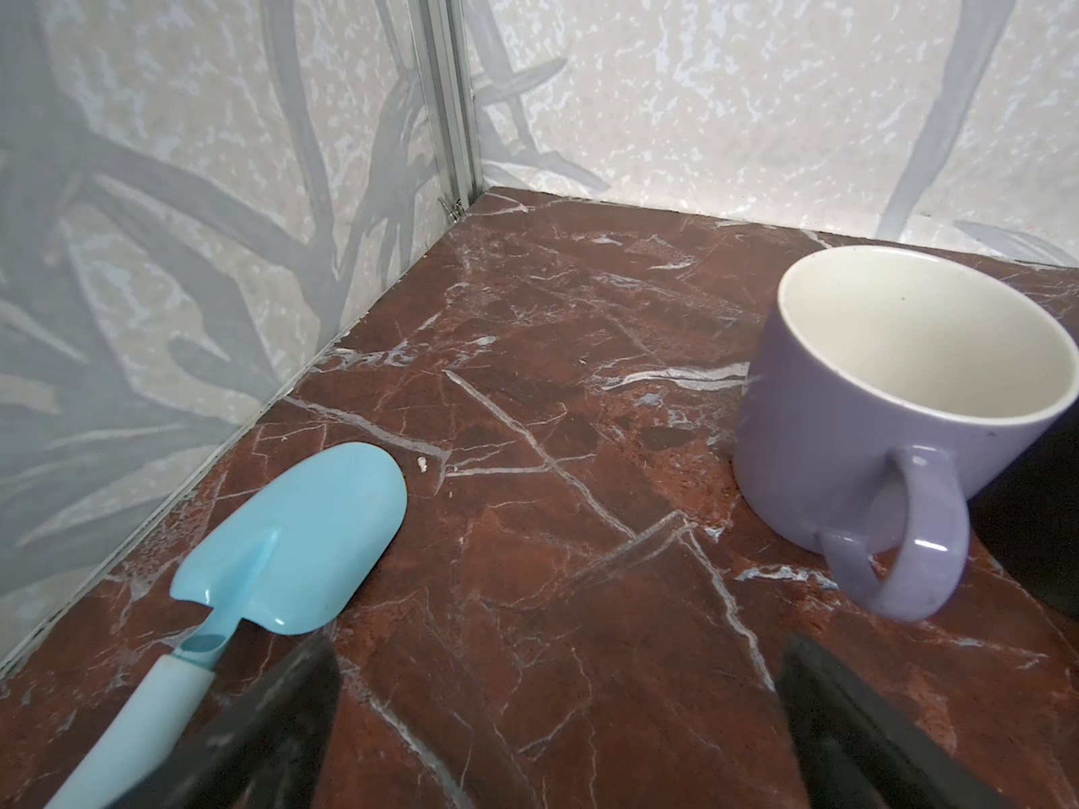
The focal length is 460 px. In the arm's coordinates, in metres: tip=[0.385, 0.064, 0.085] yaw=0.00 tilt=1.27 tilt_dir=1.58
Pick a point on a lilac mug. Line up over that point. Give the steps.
Lilac mug: at (895, 406)
Where the gripper would land: (561, 751)
Error right in the picture ≈ 0.096 m
Error up in the picture ≈ 0.057 m
Picture right, in the arm's axes = (cos(yaw), sin(yaw)) = (cos(0.00), sin(0.00)) = (1.000, 0.000)
Picture up, in the arm's axes = (-sin(yaw), cos(yaw)) = (0.000, 1.000)
Move = error right × picture right + error up × picture up = 0.096 × (1.000, 0.000) + 0.057 × (0.000, 1.000) = (0.096, 0.057) m
Target = tip + move = (0.385, 0.064) + (0.096, 0.057) = (0.481, 0.121) m
Distance to move = √(0.096² + 0.057²) = 0.112 m
Lined up already (within 0.02 m)? 0.112 ≥ 0.02, so no
